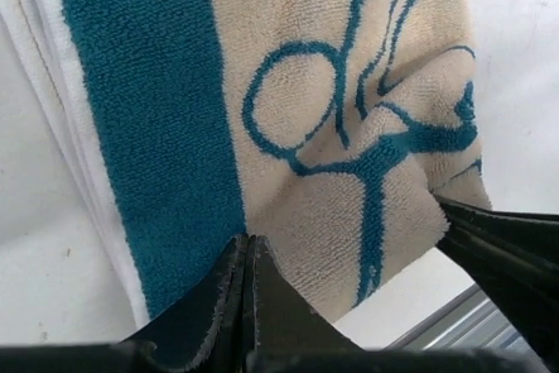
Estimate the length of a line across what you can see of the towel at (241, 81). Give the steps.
True span ≈ 17.2 cm
Endpoints: (33, 87), (472, 76)
Apparent span = √((472 − 33)² + (87 − 76)²) = 439 px
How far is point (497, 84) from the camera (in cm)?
29.2
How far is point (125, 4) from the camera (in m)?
0.149
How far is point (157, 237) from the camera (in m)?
0.180
